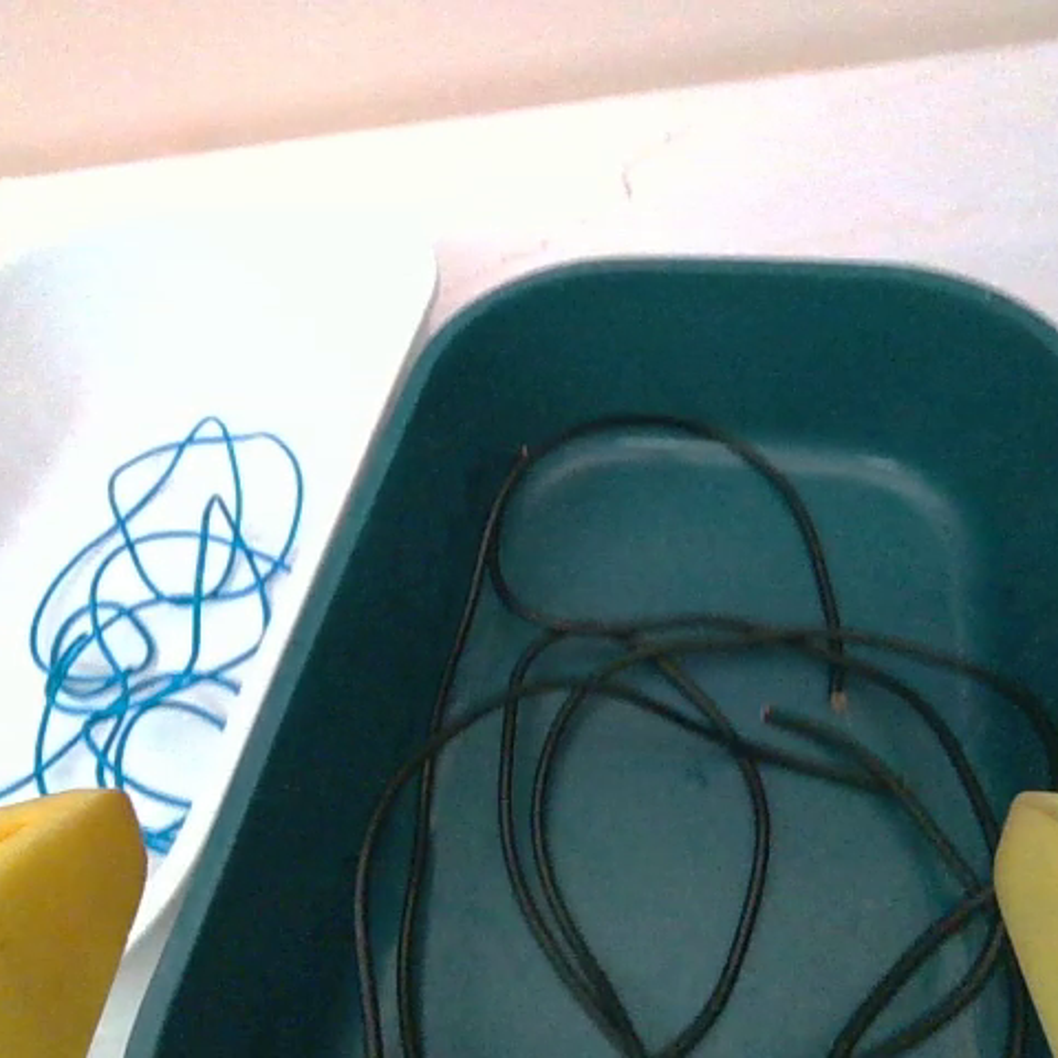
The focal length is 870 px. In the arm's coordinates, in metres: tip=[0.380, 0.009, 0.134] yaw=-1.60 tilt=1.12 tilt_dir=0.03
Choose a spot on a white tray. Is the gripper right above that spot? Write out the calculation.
White tray: at (84, 351)
Spot straight below the gripper: (632, 1007)
Offset right in the image ≈ -0.188 m
Offset up in the image ≈ 0.208 m
Image right, in the arm's axes = (cos(yaw), sin(yaw)) = (cos(-1.60), sin(-1.60)) = (-0.029, -1.000)
Image up, in the arm's axes = (-sin(yaw), cos(yaw)) = (1.000, -0.029)
Move = offset right × image right + offset up × image up = -0.188 × (-0.029, -1.000) + 0.208 × (1.000, -0.029) = (0.213, 0.182) m
New position = tip + move = (0.380, 0.009) + (0.213, 0.182) = (0.593, 0.191) m
Distance to move = √(0.213² + 0.182²) = 0.280 m
Lined up (within 0.02 m)? 0.280 ≥ 0.02, so no
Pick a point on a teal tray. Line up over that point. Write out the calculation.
Teal tray: at (942, 428)
Spot straight below the gripper: (632, 1007)
Offset right in the image ≈ 0.092 m
Offset up in the image ≈ 0.137 m
Image right, in the arm's axes = (cos(yaw), sin(yaw)) = (cos(-1.60), sin(-1.60)) = (-0.029, -1.000)
Image up, in the arm's axes = (-sin(yaw), cos(yaw)) = (1.000, -0.029)
Move = offset right × image right + offset up × image up = 0.092 × (-0.029, -1.000) + 0.137 × (1.000, -0.029) = (0.134, -0.096) m
New position = tip + move = (0.380, 0.009) + (0.134, -0.096) = (0.514, -0.087) m
Distance to move = √(0.134² + (-0.096)²) = 0.165 m
Lined up to begin with (within 0.02 m)? 0.165 ≥ 0.02, so no
